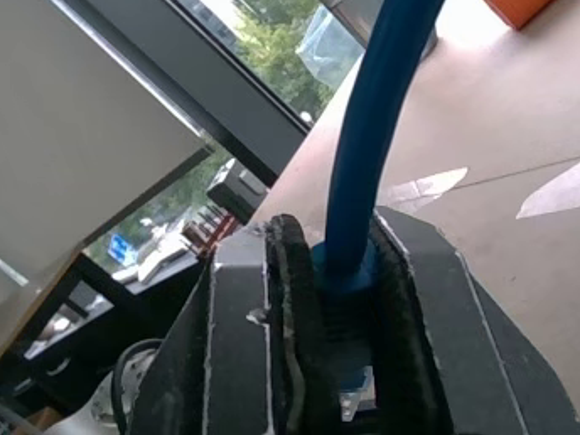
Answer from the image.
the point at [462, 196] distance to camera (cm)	43
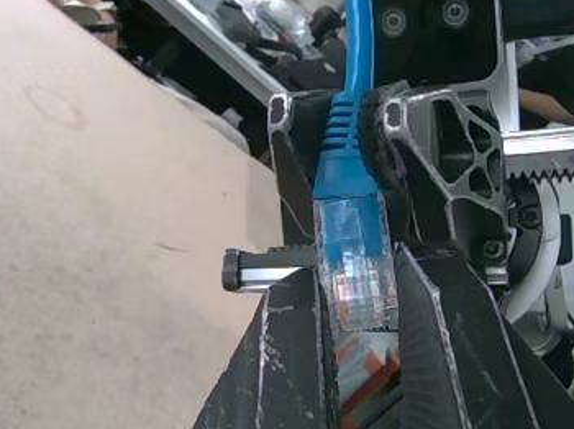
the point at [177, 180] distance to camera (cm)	52
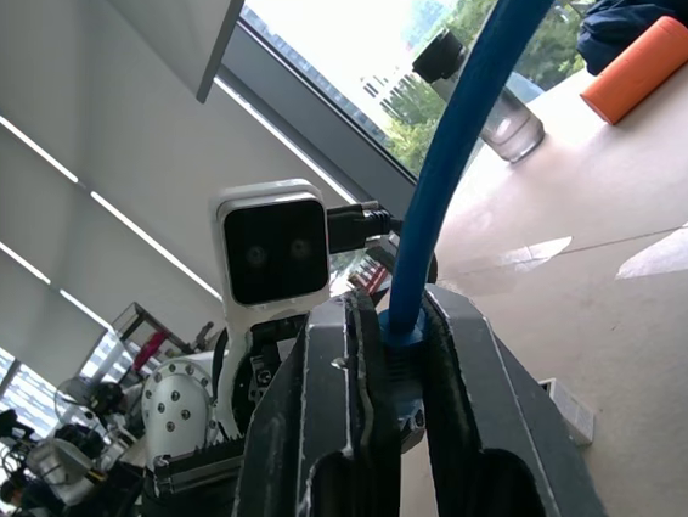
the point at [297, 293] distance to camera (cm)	20
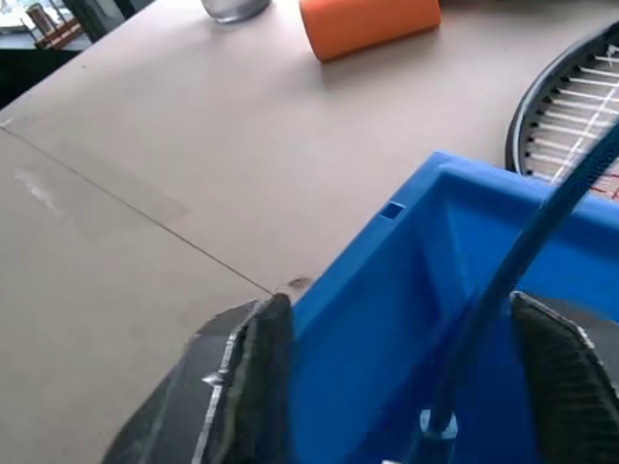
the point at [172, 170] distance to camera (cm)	45
